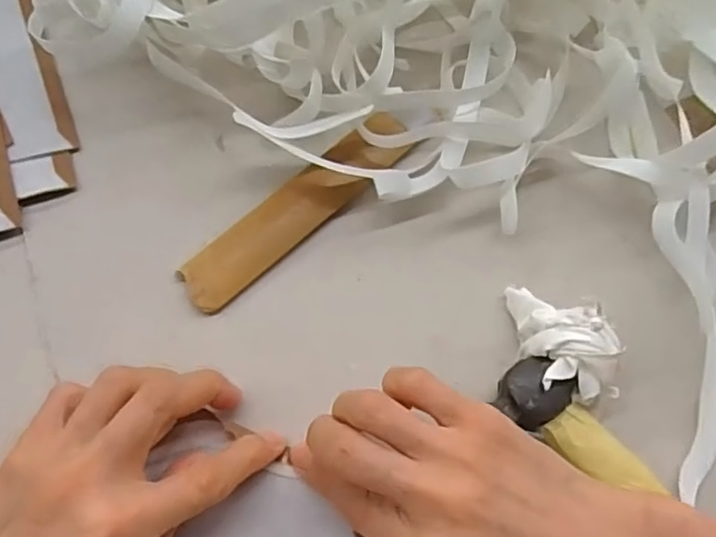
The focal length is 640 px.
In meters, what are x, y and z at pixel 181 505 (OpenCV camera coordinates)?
(-0.067, 0.090, 0.243)

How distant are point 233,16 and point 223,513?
23.1 centimetres

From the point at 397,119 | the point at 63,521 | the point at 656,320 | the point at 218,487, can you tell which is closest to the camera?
the point at 63,521

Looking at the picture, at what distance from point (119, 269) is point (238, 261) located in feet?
0.199

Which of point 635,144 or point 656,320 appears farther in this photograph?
point 635,144

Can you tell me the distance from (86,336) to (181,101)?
14.5 cm

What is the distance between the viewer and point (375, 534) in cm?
24.8

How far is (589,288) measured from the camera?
1.078 ft

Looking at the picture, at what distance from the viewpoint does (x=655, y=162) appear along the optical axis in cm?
32.8

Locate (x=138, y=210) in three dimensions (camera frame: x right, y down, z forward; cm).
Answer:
(-11.7, -3.1, 34.1)

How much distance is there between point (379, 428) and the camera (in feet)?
0.797

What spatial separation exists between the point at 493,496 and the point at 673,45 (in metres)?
0.273

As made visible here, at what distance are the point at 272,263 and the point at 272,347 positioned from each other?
0.045 metres

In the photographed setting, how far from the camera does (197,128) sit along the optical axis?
1.192 ft

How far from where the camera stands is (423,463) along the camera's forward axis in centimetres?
23.7

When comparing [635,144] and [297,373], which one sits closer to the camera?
[297,373]

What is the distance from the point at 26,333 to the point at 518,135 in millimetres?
271

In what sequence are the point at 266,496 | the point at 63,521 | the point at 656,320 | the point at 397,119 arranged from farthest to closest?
1. the point at 397,119
2. the point at 656,320
3. the point at 266,496
4. the point at 63,521

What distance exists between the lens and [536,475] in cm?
24.5

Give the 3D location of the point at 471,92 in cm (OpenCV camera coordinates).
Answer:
(6.3, -9.9, 35.8)

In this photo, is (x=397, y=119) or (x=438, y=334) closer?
(x=438, y=334)

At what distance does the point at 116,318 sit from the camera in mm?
315

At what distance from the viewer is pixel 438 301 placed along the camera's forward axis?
1.077 feet
